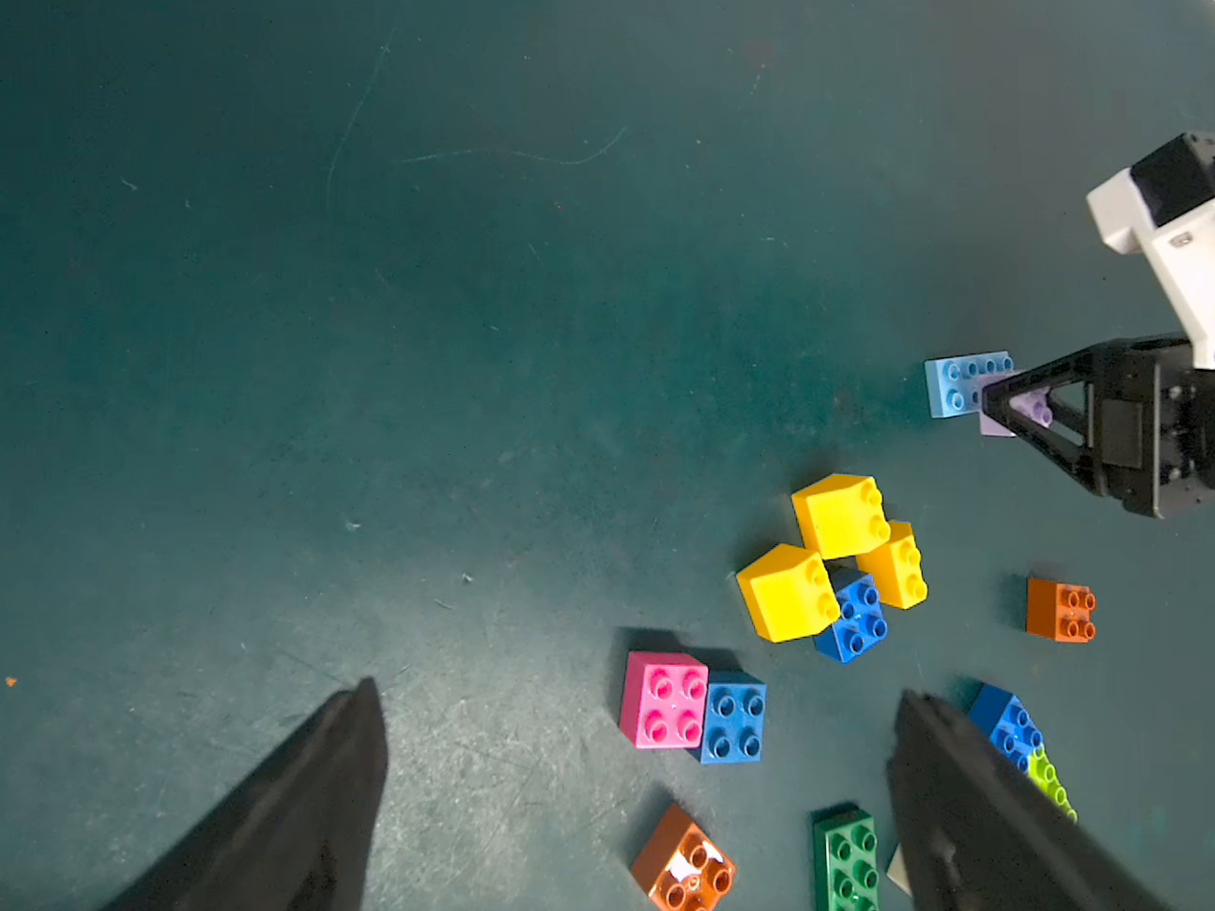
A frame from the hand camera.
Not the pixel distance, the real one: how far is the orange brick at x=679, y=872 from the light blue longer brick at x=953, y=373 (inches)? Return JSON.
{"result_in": 10.9}

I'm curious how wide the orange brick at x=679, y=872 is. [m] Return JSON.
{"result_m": 0.038}

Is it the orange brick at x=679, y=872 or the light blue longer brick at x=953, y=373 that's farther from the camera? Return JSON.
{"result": "light blue longer brick"}

